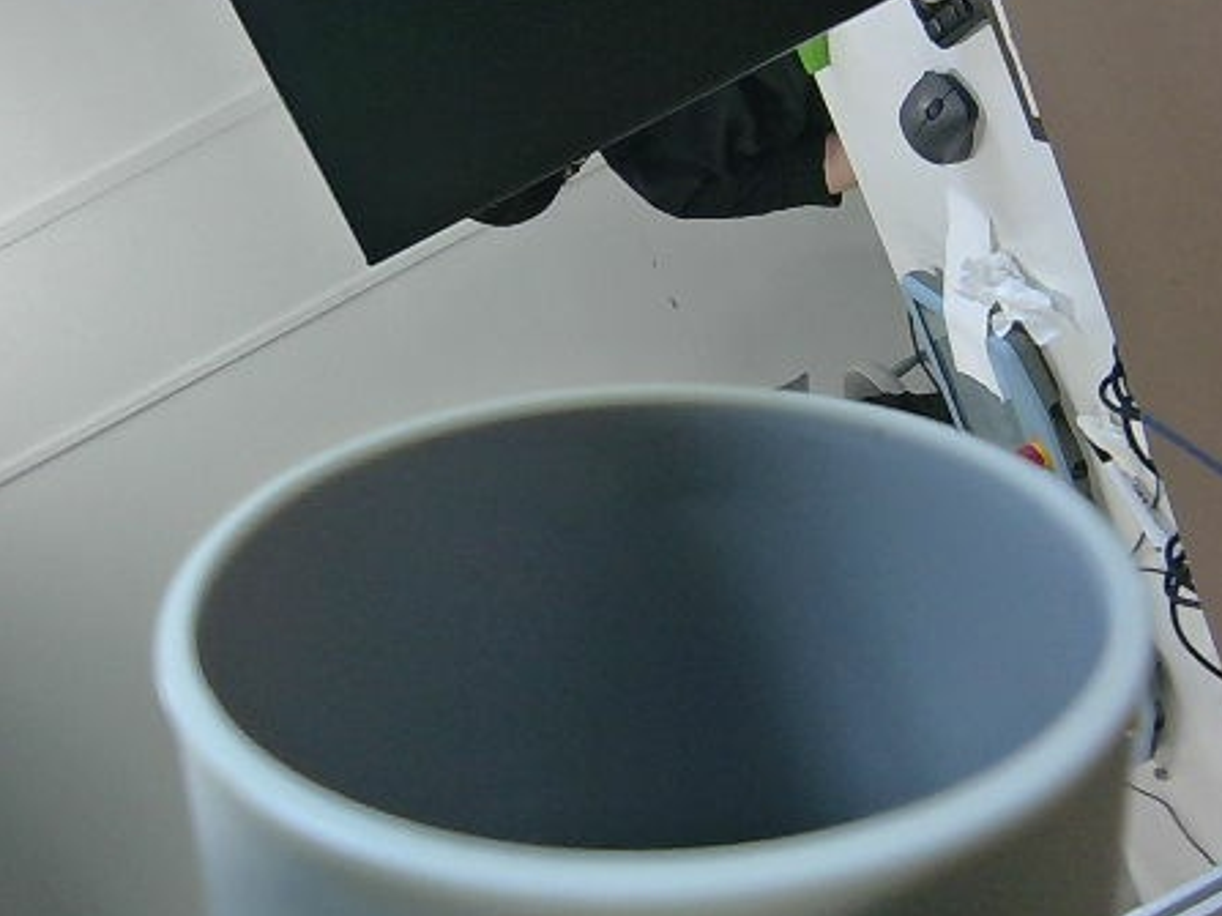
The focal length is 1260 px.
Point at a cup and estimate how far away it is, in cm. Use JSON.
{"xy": [611, 679], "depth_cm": 14.8}
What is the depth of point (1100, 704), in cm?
10.6
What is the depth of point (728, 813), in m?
0.150
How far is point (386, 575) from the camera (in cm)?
13.6
